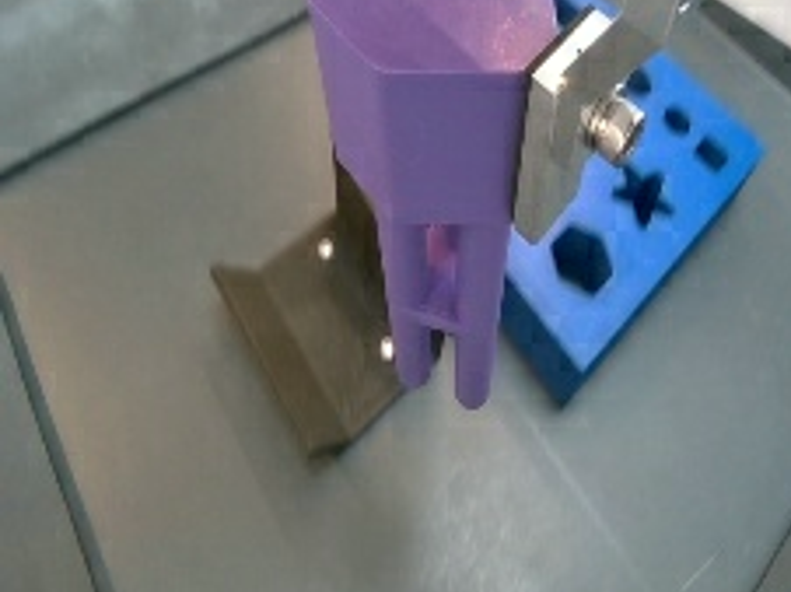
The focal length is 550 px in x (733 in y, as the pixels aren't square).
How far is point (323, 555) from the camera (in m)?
0.321
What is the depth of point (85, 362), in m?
0.360
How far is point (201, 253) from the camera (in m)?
0.402
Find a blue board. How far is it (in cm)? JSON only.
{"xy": [572, 296], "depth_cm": 35.3}
